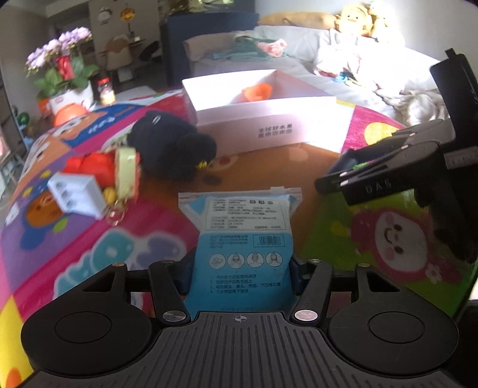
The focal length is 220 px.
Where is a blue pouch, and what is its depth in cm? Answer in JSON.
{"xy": [240, 236], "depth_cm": 12.7}
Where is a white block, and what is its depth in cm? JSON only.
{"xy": [76, 194], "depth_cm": 18.8}
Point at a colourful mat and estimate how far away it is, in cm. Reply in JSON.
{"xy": [388, 233], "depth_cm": 18.2}
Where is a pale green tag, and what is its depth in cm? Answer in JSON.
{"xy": [127, 176], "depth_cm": 21.0}
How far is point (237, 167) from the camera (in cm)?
26.8
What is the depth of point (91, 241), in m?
0.19
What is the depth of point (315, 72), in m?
1.03
